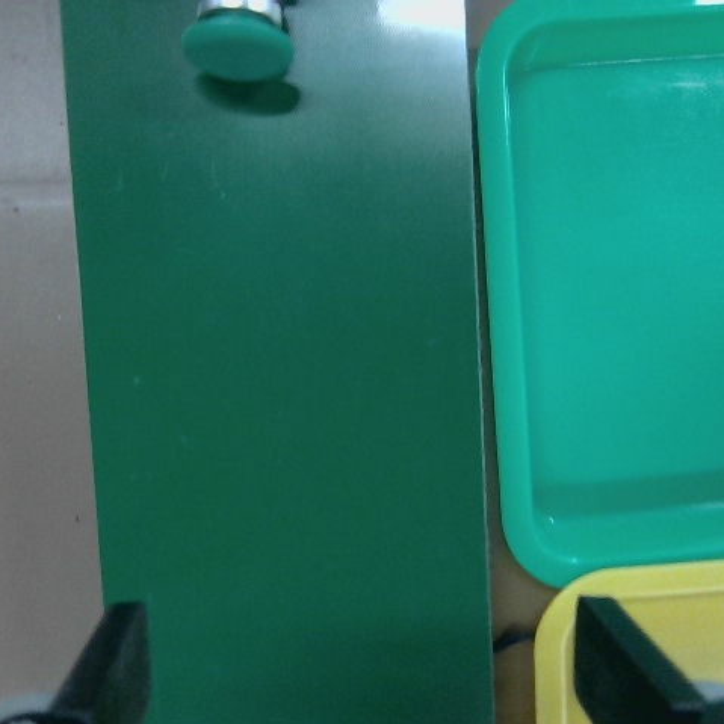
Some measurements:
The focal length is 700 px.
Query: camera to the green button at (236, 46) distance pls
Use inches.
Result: The camera is 9.6 inches from the green button at (236, 46).
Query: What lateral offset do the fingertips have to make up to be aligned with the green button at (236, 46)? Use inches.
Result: Should be 1.4 inches to the left.
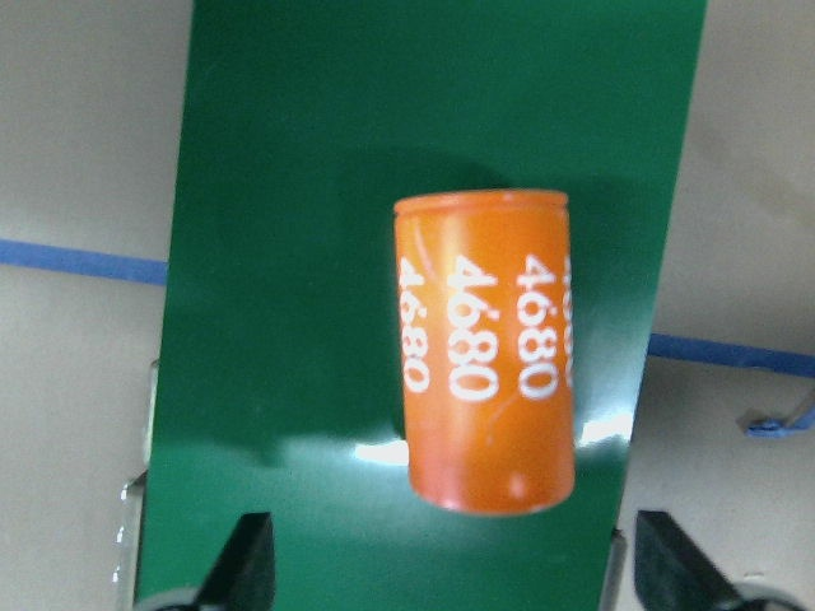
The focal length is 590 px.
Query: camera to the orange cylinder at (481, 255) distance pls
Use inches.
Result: The camera is 5.2 inches from the orange cylinder.
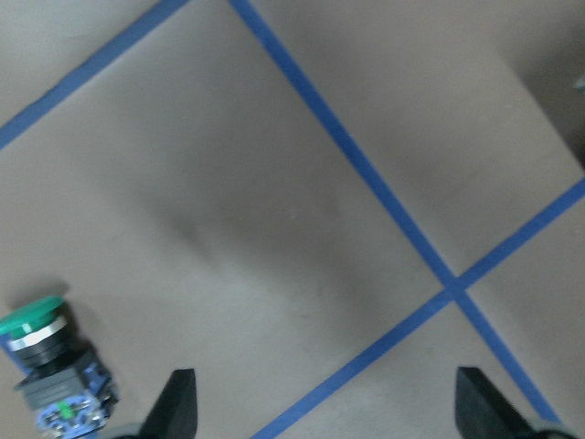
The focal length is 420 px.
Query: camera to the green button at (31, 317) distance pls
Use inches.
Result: The camera is 8.8 inches from the green button at (31, 317).
